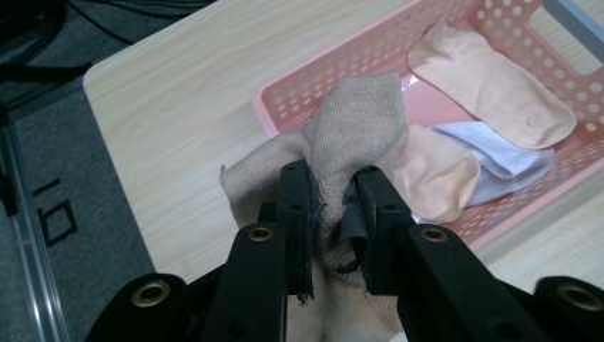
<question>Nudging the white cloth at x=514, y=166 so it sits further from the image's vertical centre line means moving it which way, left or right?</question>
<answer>right</answer>
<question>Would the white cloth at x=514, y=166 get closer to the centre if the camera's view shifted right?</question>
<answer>yes</answer>
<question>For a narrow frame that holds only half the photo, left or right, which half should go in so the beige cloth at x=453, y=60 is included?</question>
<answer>right</answer>
